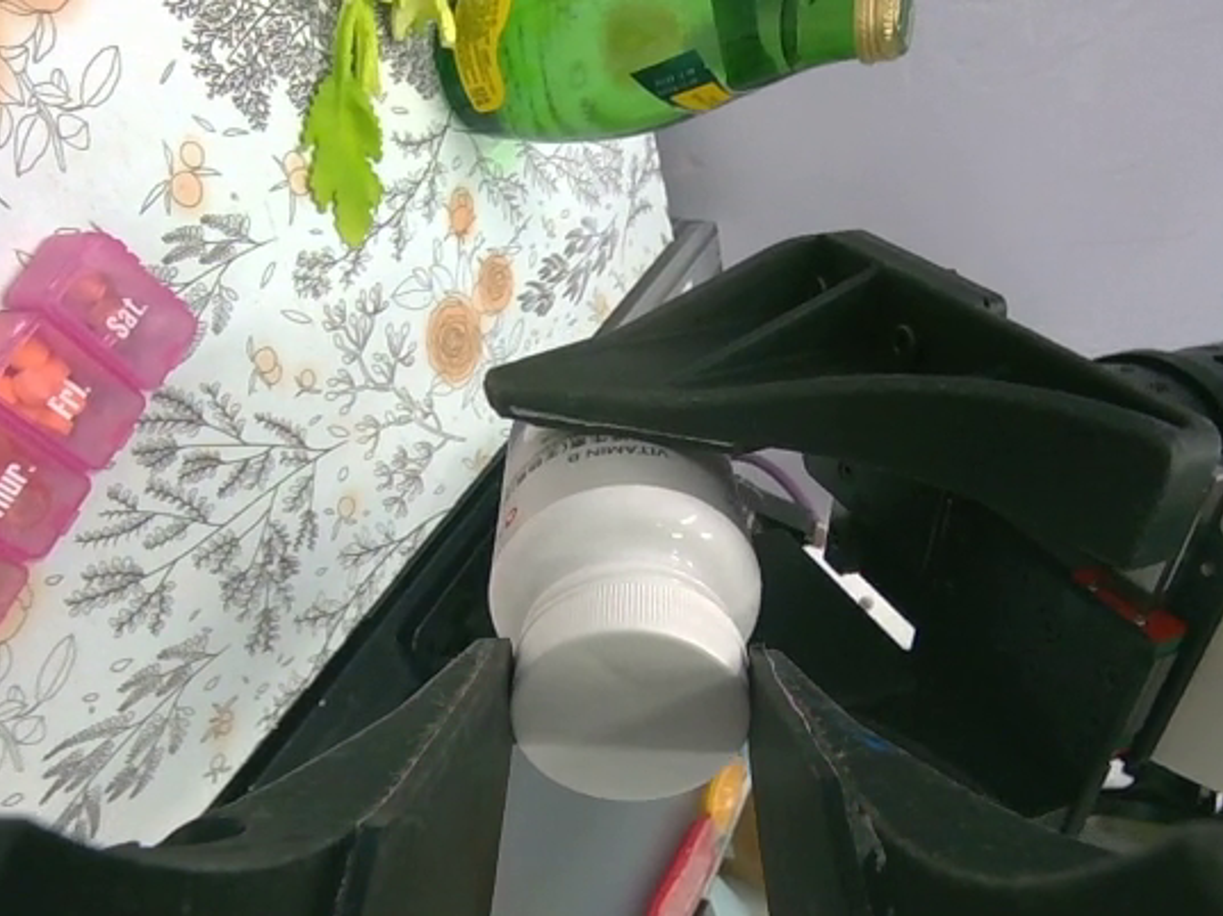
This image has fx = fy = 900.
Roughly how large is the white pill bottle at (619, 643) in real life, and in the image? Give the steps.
Actual size ≈ 6.4 cm
Edges: (605, 796), (639, 440)
Apparent size = √((639 - 605)² + (796 - 440)²) = 358 px
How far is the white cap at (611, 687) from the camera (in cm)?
14.0
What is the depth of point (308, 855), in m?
0.06
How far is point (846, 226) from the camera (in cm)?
59.0
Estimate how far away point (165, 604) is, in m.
0.29
